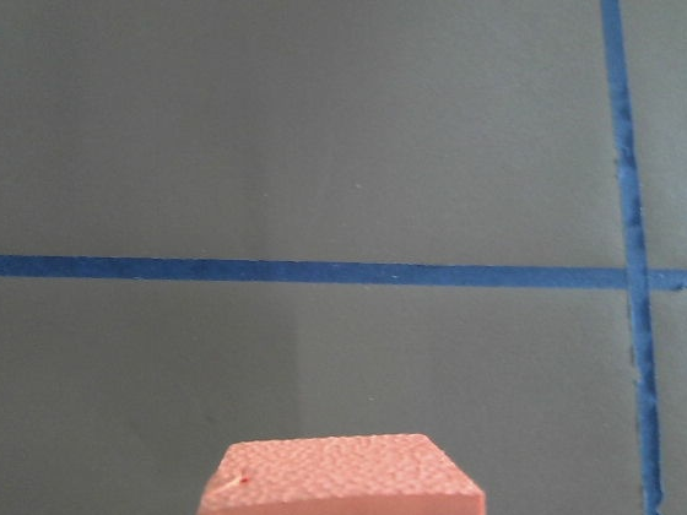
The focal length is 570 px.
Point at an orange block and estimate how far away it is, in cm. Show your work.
Location: (360, 505)
Opposite edges: (200, 506), (483, 506)
Span in the image = 483 - 200 = 283 px
True span ~ 5.9 cm
Distance from the camera = focal length * true span / span in the image = 570 * 5.9 / 283 = 11.9 cm
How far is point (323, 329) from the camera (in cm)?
26.2
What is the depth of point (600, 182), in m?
0.272
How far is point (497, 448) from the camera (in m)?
0.257
